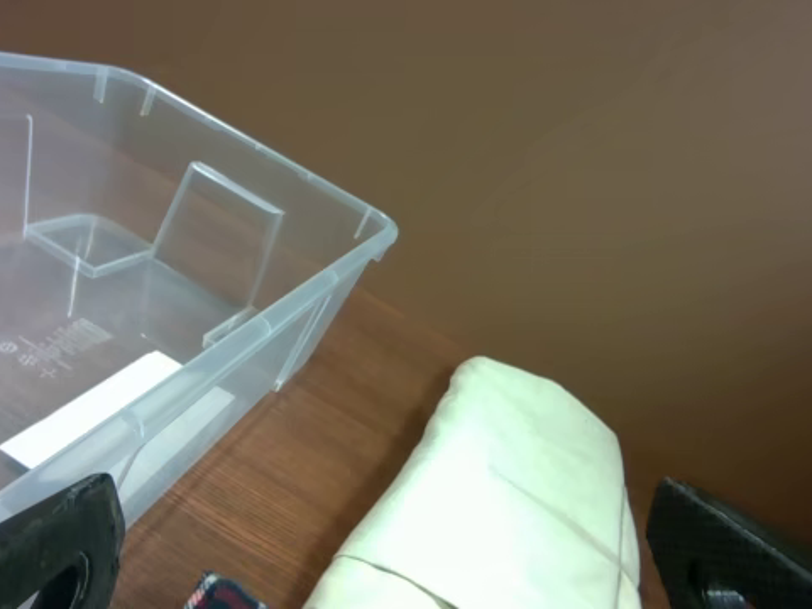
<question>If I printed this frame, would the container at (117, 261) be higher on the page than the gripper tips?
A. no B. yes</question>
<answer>B</answer>
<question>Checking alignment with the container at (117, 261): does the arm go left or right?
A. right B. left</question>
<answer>B</answer>
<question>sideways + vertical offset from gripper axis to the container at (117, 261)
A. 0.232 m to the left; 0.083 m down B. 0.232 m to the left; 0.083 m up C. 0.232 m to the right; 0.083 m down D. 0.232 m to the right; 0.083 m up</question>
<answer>A</answer>
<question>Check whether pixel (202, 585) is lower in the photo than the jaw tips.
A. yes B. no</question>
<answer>A</answer>
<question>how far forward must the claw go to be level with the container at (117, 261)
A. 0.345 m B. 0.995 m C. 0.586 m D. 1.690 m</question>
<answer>A</answer>
